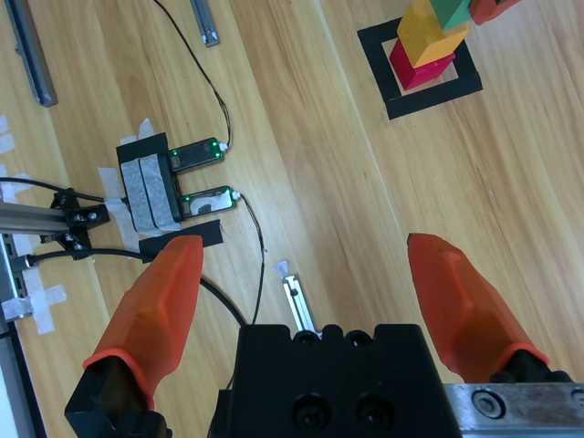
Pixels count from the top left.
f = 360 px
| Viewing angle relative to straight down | 4° |
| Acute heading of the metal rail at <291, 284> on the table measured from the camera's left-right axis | 69° |
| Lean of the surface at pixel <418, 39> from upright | 4° |
